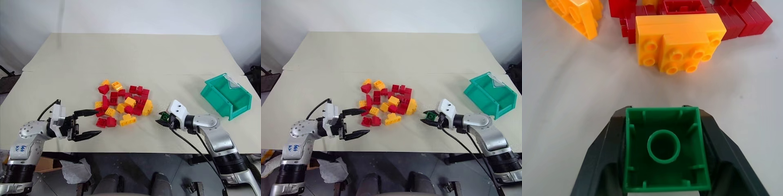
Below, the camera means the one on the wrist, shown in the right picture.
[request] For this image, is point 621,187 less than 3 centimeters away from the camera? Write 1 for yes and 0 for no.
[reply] 0
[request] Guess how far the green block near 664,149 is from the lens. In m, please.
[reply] 0.075
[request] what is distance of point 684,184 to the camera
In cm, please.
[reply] 6.1
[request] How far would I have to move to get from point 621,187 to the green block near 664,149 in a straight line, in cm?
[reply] 2.5
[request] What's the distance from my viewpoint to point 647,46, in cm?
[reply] 11.1
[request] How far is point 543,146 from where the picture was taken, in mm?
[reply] 98
